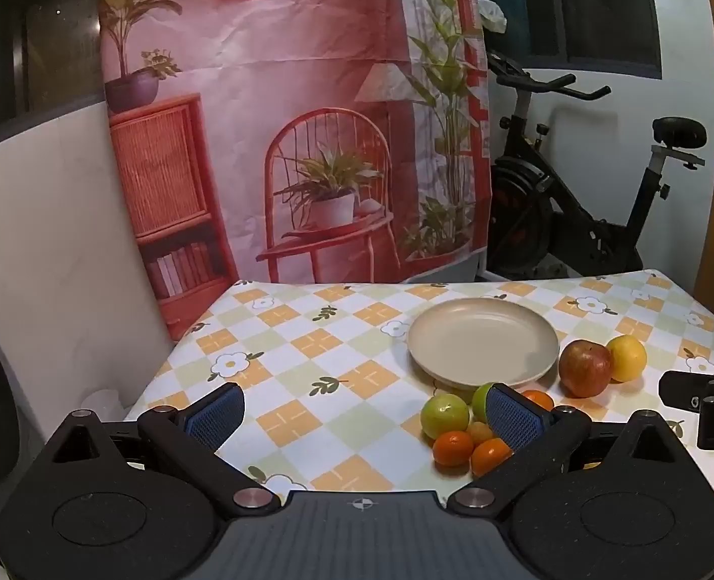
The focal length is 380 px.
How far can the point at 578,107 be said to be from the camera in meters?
1.28

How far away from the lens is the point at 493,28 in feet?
4.70

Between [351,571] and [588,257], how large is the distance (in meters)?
1.52

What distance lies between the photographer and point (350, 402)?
1.374 ft

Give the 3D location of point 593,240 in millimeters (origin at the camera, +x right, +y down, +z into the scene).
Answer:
(860, -184, 1167)

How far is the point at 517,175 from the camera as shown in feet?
4.51

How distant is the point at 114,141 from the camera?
65.7cm

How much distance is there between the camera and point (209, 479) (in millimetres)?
65

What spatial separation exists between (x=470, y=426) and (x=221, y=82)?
33.80 inches

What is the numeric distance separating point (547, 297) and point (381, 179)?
69.2 centimetres

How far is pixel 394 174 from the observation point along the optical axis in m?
1.14

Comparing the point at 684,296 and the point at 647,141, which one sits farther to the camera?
the point at 647,141

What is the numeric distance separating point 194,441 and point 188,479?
0.01 m

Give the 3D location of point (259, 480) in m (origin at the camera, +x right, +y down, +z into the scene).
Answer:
(-0.096, 0.185, 0.325)

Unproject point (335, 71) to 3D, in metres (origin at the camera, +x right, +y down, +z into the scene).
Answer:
(-0.060, -0.595, 0.903)

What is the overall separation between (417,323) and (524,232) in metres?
1.17

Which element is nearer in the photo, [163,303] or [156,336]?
[163,303]

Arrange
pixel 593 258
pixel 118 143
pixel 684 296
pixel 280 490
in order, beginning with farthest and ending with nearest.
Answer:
1. pixel 593 258
2. pixel 118 143
3. pixel 684 296
4. pixel 280 490

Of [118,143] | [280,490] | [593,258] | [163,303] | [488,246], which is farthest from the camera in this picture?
[488,246]

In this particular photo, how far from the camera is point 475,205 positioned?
1.40m

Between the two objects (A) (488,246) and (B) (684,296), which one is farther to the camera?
(A) (488,246)

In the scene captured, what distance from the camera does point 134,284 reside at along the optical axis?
105.7 cm

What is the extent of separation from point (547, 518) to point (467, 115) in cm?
142.0
